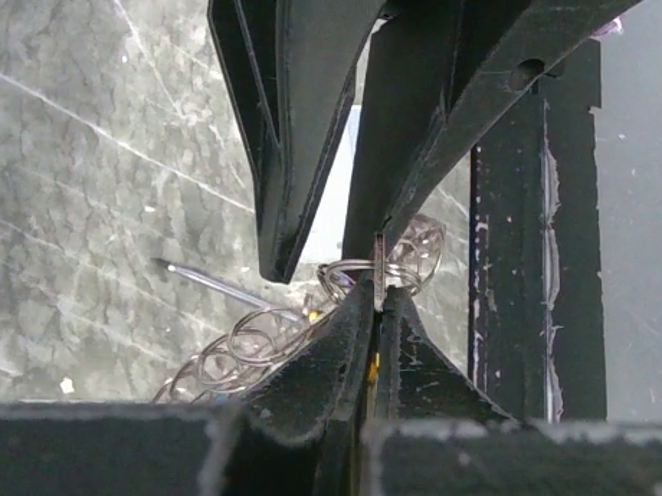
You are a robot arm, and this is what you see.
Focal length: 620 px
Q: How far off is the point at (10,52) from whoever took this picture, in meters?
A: Somewhere near 0.392 meters.
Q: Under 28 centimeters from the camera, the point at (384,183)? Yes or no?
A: yes
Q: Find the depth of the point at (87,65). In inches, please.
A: Approximately 15.9 inches.
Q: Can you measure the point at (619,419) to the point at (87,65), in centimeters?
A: Just about 45.6 centimeters.
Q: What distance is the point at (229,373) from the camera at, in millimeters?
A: That's 386 millimeters.
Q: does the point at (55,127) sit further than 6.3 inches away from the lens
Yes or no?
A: yes
